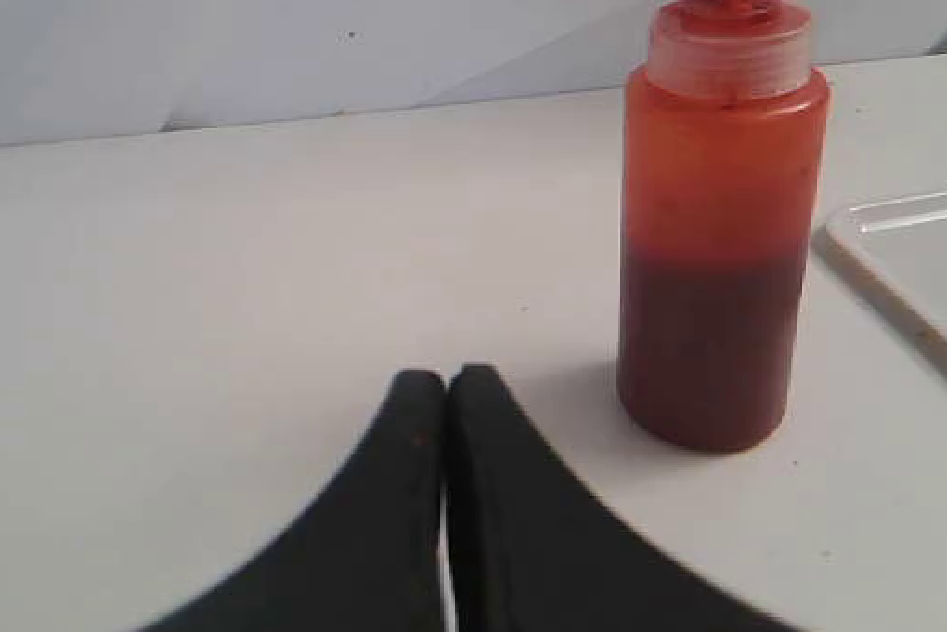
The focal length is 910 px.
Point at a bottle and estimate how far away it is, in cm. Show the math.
Pixel: (721, 194)
Edges: (622, 164), (817, 189)
Apparent size = √((817 - 622)² + (189 - 164)²) = 197 px
Actual size ≈ 6.7 cm
Depth = focal length · actual size / apparent size = 910 · 6.7 / 197 = 30.9 cm
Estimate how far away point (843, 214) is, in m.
0.513
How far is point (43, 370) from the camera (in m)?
0.449
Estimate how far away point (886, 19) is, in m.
0.717
